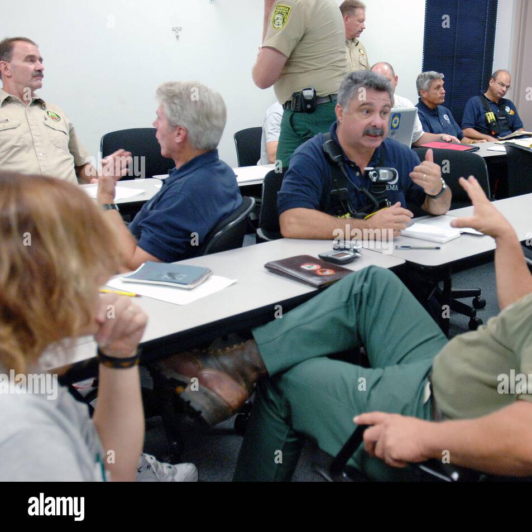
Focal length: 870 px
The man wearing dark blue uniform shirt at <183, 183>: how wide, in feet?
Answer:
1.7 feet.
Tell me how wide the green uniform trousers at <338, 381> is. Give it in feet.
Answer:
1.6 feet.
